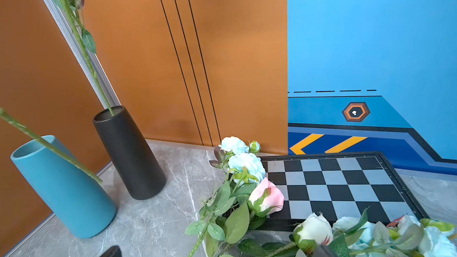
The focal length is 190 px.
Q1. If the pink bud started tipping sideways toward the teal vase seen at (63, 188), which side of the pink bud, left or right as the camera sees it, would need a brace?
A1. Left.

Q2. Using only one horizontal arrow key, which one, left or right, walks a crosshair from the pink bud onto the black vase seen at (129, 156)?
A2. Left.

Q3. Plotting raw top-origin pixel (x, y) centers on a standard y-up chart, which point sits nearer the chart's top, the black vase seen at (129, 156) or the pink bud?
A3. The pink bud.

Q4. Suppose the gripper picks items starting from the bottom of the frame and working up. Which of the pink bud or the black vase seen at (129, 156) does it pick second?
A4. The black vase.

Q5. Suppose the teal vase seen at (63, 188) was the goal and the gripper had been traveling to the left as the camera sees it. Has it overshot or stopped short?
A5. Stopped short.

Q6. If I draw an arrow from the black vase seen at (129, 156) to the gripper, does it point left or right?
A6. Right.

